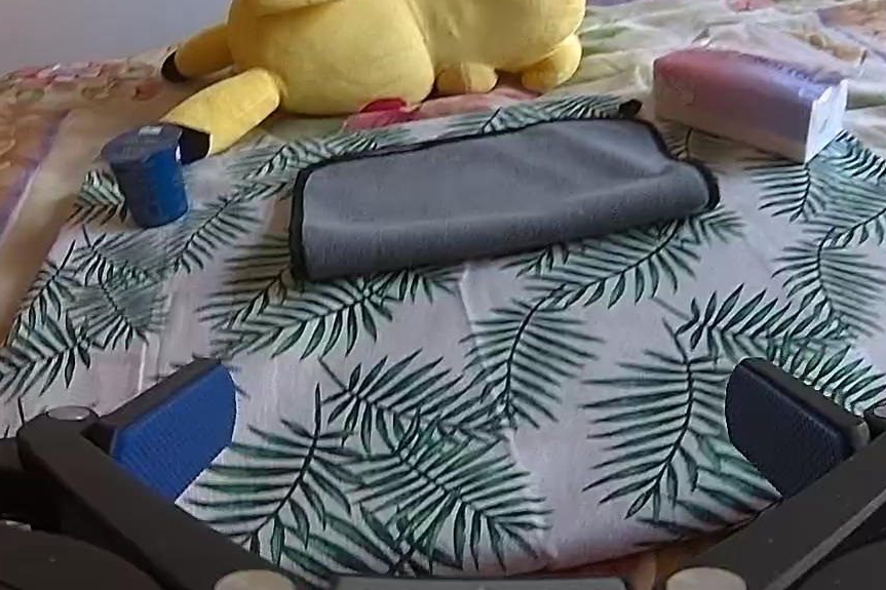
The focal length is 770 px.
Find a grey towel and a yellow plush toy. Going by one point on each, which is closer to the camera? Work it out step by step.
Grey towel: pixel (494, 204), depth ≈ 52.4 cm
Yellow plush toy: pixel (406, 1), depth ≈ 74.8 cm
Depths: 52.4 < 74.8
Answer: grey towel
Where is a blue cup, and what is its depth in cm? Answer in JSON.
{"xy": [150, 181], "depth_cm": 54.1}
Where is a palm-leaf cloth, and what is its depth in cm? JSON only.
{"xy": [541, 371], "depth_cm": 39.2}
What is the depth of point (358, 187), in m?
0.572
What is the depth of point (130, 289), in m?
0.487
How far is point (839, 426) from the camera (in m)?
0.096
